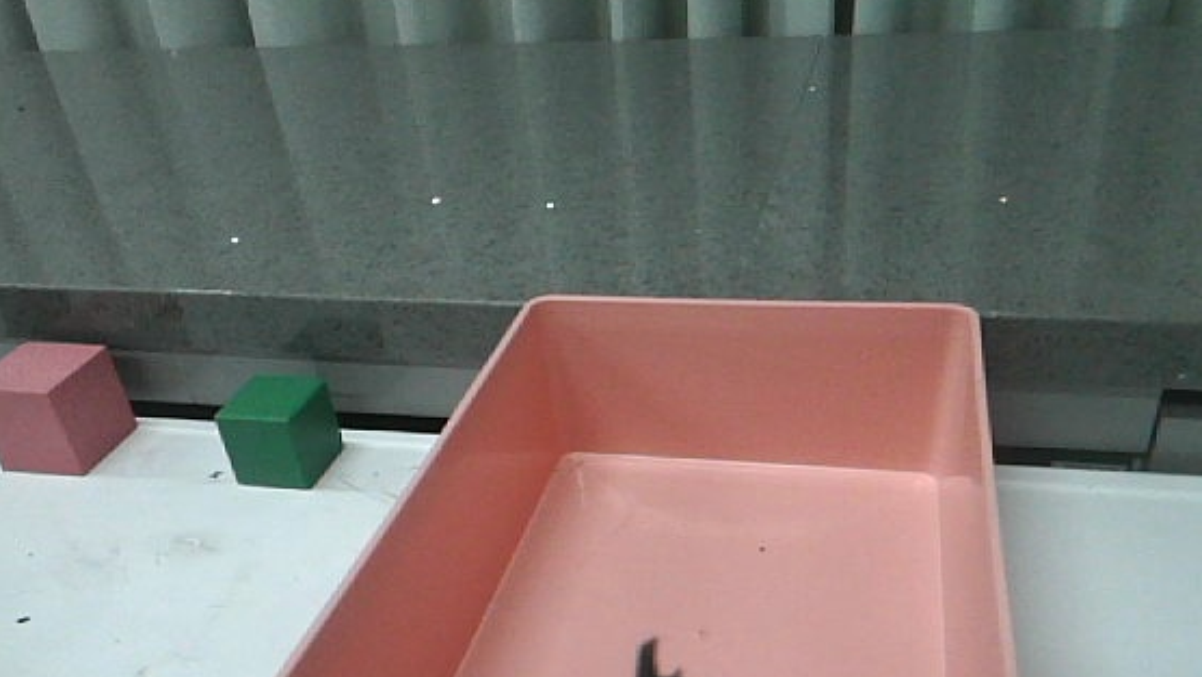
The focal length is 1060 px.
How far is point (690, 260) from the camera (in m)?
0.639
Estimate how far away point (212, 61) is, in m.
1.180
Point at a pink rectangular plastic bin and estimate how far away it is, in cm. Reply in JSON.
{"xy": [751, 483], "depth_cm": 59.8}
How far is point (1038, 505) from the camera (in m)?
0.568
